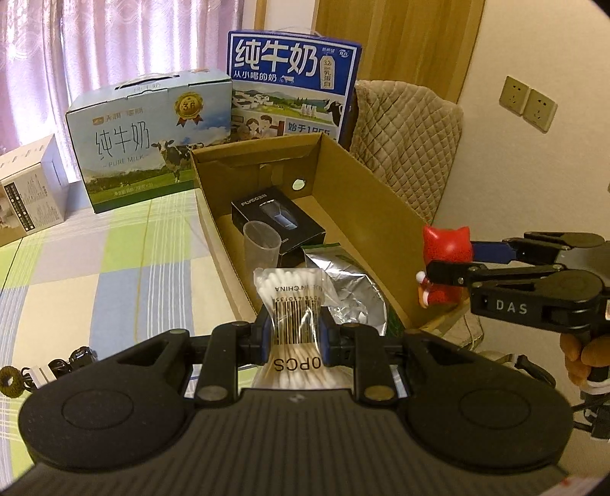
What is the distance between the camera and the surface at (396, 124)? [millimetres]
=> 620 millimetres.
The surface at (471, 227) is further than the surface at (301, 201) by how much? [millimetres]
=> 262 millimetres.
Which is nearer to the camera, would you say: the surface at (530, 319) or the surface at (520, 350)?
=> The surface at (530, 319).
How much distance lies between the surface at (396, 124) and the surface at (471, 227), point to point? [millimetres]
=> 413 millimetres.
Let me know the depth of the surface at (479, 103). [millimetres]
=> 627 millimetres.
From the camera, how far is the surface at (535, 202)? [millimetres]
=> 543 millimetres.
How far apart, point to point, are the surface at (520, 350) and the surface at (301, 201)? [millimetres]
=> 780 millimetres.
